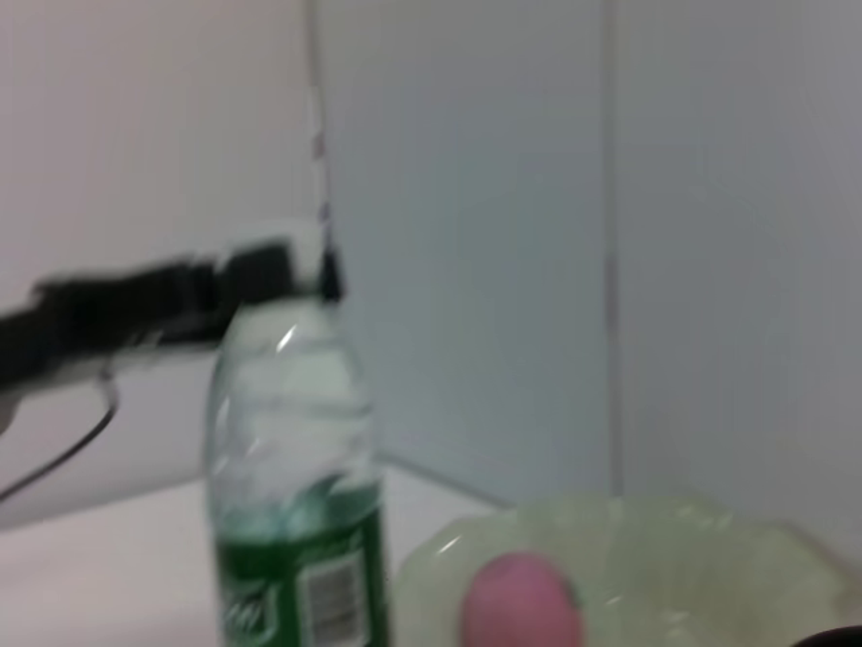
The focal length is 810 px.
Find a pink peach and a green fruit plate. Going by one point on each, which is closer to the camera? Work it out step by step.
Pink peach: pixel (524, 599), depth ≈ 39.2 cm
Green fruit plate: pixel (674, 541), depth ≈ 46.7 cm
Compare the depths: 39.2 < 46.7
Answer: pink peach
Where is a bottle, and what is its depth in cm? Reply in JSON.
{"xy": [290, 512], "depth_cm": 28.2}
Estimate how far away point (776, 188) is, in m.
0.421
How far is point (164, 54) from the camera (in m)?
0.734
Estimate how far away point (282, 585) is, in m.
0.282
